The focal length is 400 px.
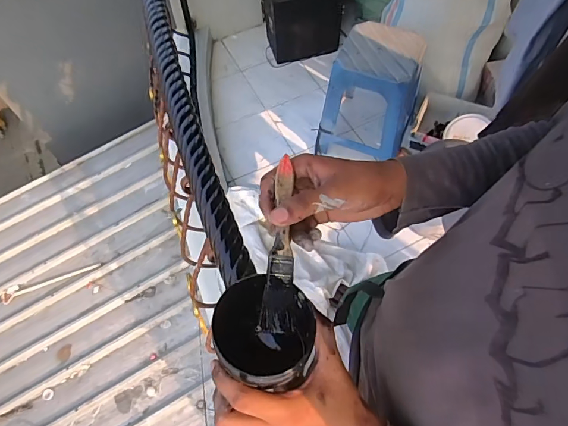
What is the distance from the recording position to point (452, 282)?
34.2 centimetres

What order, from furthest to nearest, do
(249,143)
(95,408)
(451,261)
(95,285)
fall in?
(95,285) → (95,408) → (249,143) → (451,261)

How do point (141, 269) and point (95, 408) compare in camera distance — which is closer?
point (95, 408)

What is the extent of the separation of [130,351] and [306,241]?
2350 mm

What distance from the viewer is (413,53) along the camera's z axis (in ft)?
4.676

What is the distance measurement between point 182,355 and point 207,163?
1991mm

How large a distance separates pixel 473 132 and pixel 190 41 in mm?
1303

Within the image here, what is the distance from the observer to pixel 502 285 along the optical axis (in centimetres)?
28.3

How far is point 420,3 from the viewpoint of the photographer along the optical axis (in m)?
1.625

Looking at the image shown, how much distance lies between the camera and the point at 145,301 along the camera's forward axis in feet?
8.140

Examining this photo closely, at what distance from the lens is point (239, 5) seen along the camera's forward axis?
2.021 metres

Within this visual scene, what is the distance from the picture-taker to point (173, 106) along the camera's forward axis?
2.185ft

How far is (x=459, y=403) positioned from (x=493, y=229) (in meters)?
0.137

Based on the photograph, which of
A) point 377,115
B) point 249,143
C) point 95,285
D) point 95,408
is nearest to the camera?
point 249,143

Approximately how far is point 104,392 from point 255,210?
1645 mm

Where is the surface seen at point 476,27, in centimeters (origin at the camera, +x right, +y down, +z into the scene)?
(79.0, -76.4, 162.5)

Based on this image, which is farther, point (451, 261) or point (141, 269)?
point (141, 269)

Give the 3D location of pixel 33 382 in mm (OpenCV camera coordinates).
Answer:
(-1493, 1006, 2352)

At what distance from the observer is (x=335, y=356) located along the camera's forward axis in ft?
1.181

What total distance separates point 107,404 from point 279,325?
2.390m

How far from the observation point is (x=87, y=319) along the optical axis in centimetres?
248.0

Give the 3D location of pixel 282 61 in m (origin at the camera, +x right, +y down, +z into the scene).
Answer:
(-0.009, -0.767, 2.004)

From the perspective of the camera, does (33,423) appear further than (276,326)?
Yes
